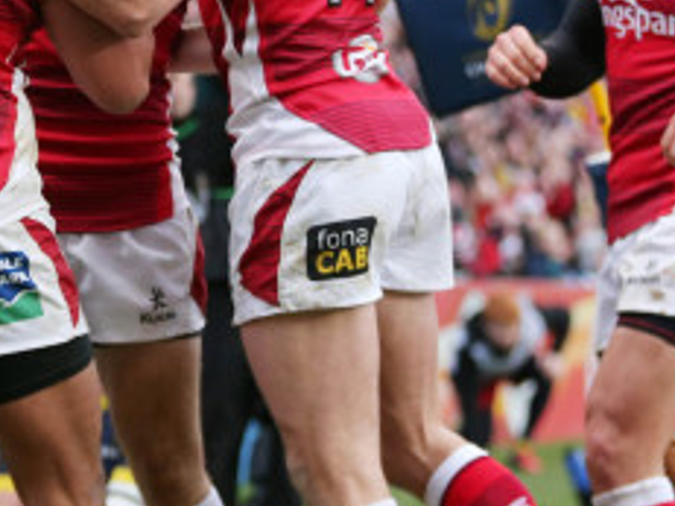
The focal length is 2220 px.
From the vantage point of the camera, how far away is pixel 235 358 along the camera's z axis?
853cm

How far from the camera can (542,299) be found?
18.4 metres

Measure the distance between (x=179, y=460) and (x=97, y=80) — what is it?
44.2 inches

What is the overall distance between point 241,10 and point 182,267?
67cm

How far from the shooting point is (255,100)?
462 centimetres

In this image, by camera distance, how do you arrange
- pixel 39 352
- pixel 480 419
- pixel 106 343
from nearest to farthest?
pixel 39 352
pixel 106 343
pixel 480 419

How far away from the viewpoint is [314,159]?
456 centimetres

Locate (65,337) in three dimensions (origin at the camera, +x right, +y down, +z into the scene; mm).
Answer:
(-516, 162, 4212)

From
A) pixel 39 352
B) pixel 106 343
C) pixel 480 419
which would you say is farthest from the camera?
pixel 480 419

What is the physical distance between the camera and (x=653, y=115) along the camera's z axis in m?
5.23

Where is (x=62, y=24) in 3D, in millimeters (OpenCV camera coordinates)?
(-530, -440, 4256)

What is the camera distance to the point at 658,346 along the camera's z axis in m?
5.09

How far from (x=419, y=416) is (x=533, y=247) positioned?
17.0 metres

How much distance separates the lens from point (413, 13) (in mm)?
6357

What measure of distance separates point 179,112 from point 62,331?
139 inches

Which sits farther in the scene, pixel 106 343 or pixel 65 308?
pixel 106 343

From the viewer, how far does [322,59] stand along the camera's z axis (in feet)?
15.2

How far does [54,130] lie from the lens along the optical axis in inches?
195

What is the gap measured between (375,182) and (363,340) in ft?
1.07

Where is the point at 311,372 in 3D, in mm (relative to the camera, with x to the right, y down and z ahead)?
(-54, 243, 4538)

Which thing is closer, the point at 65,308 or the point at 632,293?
the point at 65,308

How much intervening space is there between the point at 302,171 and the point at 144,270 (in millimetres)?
558
